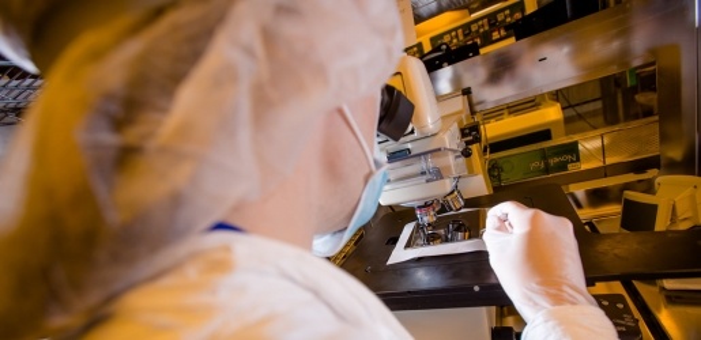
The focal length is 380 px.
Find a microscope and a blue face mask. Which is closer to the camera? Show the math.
Microscope: at (429, 157), depth ≈ 55.6 cm
Blue face mask: at (362, 206), depth ≈ 34.3 cm
Compare the depths: 34.3 < 55.6
Answer: blue face mask
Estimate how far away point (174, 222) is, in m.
0.213
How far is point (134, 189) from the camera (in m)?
0.207
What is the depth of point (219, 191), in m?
0.219
